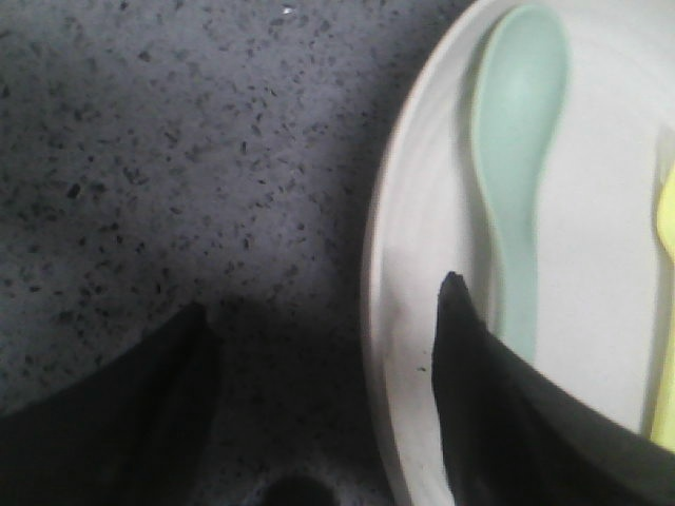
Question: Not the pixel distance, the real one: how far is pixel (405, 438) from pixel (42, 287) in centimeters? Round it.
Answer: Between pixel (405, 438) and pixel (42, 287), the distance is 10 cm.

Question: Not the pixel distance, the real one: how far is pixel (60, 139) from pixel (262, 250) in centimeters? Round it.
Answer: Between pixel (60, 139) and pixel (262, 250), the distance is 6 cm.

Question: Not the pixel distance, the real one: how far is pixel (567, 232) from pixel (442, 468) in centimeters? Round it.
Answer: Between pixel (567, 232) and pixel (442, 468), the distance is 10 cm.

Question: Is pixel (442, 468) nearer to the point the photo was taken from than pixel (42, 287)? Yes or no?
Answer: No

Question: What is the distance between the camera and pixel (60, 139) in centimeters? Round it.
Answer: In camera coordinates, pixel (60, 139) has a depth of 12 cm.

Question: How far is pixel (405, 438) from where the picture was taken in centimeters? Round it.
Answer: In camera coordinates, pixel (405, 438) has a depth of 15 cm.

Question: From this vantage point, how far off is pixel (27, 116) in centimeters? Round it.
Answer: The distance from the camera to pixel (27, 116) is 12 cm.

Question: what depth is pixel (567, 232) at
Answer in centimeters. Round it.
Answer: The distance from the camera to pixel (567, 232) is 20 cm.

